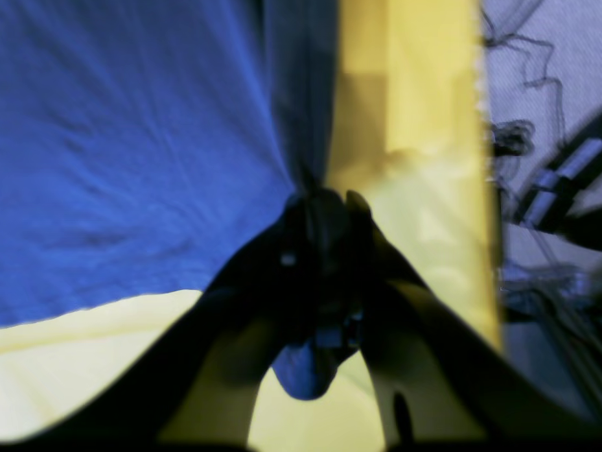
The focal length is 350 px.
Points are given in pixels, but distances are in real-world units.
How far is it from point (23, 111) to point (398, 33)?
19.5 cm

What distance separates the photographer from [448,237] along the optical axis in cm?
19.4

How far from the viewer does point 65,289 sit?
9.79 inches

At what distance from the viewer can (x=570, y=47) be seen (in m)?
0.731

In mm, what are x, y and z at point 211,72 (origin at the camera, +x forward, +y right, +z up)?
(168, -42, 72)

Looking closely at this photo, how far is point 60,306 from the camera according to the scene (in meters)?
0.256

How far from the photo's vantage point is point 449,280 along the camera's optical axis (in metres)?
0.202

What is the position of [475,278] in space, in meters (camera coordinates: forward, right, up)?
(0.200, 0.102, -0.031)

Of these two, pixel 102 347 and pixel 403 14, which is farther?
pixel 102 347

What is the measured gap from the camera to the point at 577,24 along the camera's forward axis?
71.4 cm

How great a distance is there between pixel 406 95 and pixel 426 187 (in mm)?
49

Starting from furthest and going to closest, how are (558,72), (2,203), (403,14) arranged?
(558,72), (2,203), (403,14)

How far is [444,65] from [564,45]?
0.825 m

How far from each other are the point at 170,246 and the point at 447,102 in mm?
176

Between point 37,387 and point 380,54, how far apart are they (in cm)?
36.2

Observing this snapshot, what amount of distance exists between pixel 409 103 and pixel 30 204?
22.9 cm

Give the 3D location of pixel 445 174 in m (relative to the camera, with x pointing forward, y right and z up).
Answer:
(0.183, 0.077, 0.027)

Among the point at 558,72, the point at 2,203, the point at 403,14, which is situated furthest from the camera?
the point at 558,72

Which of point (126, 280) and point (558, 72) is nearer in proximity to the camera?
point (126, 280)

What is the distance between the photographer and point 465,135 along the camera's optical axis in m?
0.175

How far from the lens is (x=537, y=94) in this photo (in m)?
0.779

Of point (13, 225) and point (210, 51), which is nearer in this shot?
point (210, 51)

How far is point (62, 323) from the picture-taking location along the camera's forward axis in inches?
10.37
